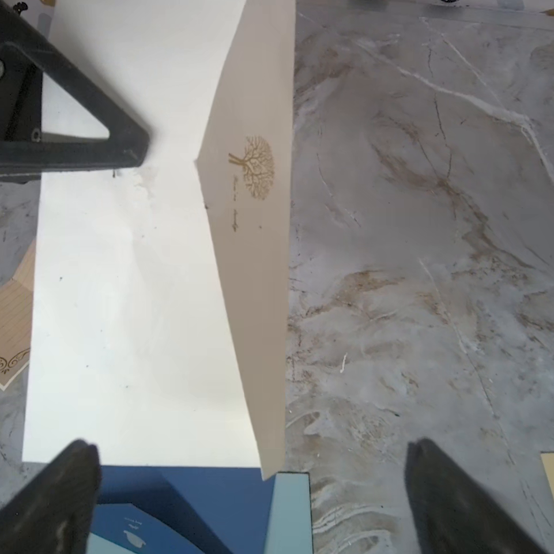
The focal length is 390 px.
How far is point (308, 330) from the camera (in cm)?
38.0
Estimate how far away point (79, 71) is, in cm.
15.4
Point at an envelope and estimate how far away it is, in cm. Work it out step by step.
Location: (156, 373)
Opposite edges: (41, 188), (289, 204)
Apparent size = √((289 - 41)² + (204 - 188)²) = 249 px
True size ≈ 11.1 cm
Distance from the camera = focal length × true size / apparent size = 390 × 11.1 / 249 = 17.4 cm
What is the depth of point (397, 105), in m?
0.439
